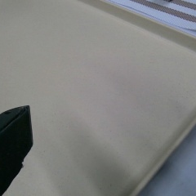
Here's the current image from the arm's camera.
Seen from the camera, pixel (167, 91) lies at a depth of 15.4 cm.
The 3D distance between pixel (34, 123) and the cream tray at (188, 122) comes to 13.0 cm.
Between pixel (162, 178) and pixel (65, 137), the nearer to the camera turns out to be pixel (162, 178).
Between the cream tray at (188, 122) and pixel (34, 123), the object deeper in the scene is pixel (34, 123).
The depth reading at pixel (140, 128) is 14.1 cm.
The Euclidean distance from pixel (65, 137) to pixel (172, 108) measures 9.1 cm.
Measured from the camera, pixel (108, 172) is 12.8 cm away.
